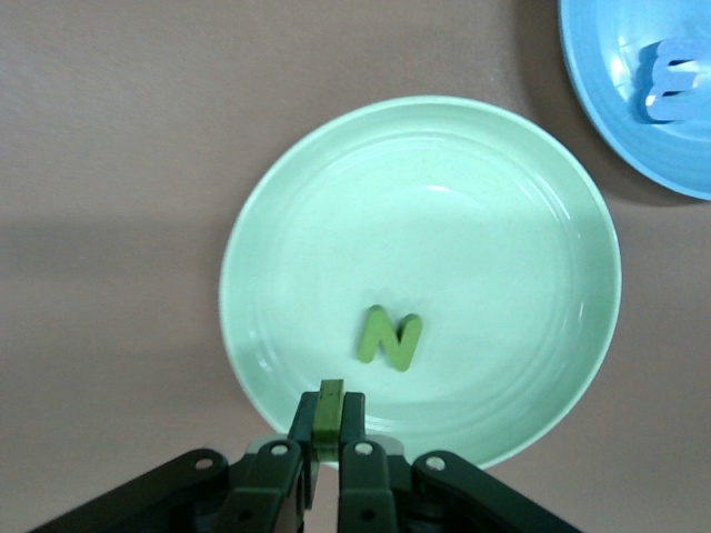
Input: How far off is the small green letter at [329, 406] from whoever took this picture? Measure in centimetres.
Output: 14.5 centimetres.
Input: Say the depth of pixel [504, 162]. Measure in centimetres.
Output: 21.2 centimetres.
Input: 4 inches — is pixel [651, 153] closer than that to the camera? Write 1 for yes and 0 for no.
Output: 0
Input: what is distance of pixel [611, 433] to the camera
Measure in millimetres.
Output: 264 millimetres.
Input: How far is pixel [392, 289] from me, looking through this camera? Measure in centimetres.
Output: 23.2 centimetres.
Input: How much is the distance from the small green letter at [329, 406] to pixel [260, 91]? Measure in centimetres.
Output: 15.2 centimetres.
